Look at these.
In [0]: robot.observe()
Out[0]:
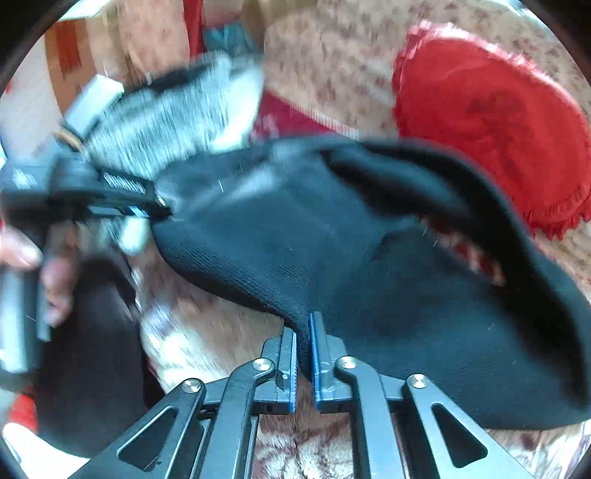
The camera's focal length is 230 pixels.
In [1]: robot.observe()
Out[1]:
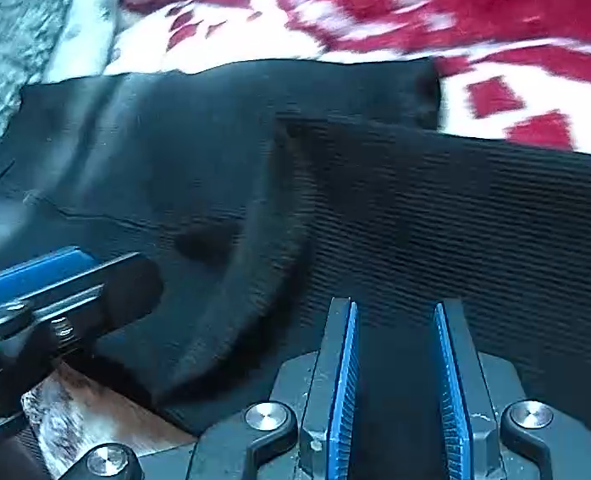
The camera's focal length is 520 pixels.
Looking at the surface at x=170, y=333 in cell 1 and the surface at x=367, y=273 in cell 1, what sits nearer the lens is the surface at x=367, y=273 in cell 1.
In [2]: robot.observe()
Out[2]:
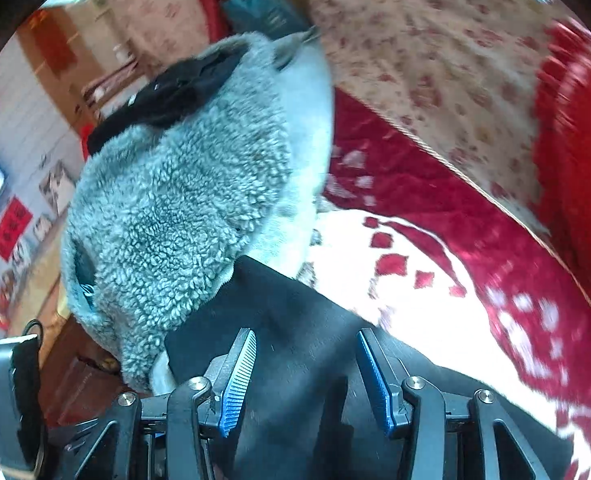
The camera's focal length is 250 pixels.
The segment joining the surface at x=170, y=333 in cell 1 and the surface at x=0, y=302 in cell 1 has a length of 7 cm.
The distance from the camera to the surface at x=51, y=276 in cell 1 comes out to 18 cm.
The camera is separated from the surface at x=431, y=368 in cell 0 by 10 cm.
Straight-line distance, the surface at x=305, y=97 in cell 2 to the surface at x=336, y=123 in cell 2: 5 cm.
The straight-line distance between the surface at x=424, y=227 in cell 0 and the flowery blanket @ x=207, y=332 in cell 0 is 18 cm.
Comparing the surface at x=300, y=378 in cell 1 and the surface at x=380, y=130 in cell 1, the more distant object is the surface at x=380, y=130 in cell 1.
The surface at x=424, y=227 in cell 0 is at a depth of 16 cm.
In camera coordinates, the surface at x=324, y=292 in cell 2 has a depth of 21 cm.
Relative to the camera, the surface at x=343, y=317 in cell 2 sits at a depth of 15 cm.
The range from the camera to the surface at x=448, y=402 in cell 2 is 6 cm.
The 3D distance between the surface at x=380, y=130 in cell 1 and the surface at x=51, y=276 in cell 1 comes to 13 cm.
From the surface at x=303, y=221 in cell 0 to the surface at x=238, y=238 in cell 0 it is 5 cm.
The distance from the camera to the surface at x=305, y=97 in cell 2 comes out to 29 cm.
